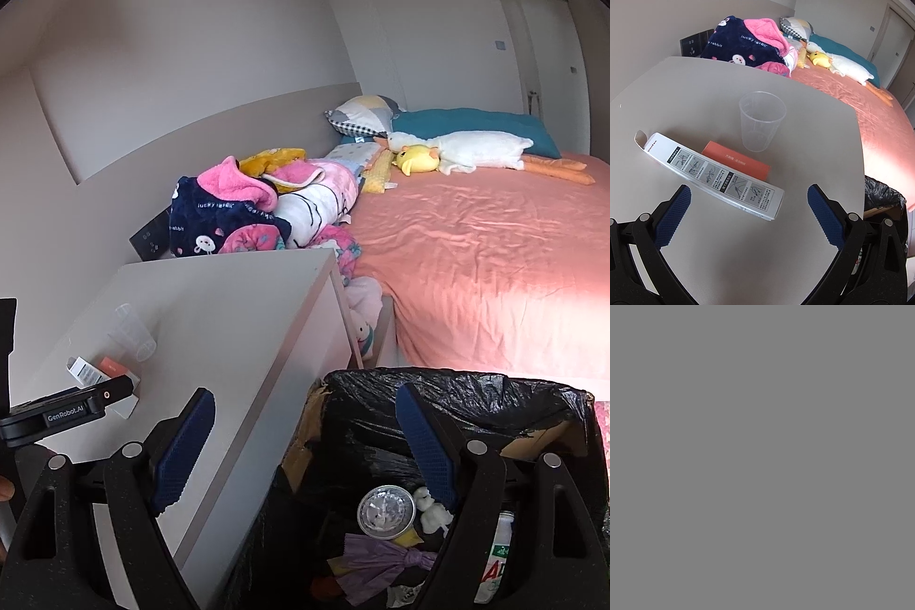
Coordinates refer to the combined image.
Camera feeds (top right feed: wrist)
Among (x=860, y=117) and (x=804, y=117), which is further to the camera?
(x=860, y=117)

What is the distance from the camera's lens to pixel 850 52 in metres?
1.17

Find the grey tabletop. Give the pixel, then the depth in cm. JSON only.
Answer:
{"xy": [632, 117], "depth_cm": 15.7}

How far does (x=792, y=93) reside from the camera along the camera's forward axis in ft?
0.78

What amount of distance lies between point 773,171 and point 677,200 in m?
0.10

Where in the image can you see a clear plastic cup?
(761, 122)

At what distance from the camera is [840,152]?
0.614 ft

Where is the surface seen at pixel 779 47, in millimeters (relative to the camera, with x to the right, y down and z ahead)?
(59, -323, 362)

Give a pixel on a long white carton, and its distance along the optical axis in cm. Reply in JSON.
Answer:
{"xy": [714, 176], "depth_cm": 11.3}

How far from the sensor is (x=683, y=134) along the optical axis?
6.25 inches

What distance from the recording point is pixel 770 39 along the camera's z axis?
1.185 feet

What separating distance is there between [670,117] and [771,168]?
15.3cm

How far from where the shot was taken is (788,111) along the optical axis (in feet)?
0.69

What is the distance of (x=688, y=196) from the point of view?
0.319 feet

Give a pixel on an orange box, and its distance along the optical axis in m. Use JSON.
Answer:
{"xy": [738, 163], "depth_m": 0.130}

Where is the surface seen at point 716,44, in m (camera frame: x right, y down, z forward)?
(-0.139, -0.344, 0.348)

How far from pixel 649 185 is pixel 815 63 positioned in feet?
4.50

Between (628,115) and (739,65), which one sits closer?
(628,115)

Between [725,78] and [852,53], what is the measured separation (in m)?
1.77

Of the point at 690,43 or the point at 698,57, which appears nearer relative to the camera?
the point at 690,43

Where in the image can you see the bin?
[883, 195]

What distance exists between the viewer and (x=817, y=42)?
118.0cm
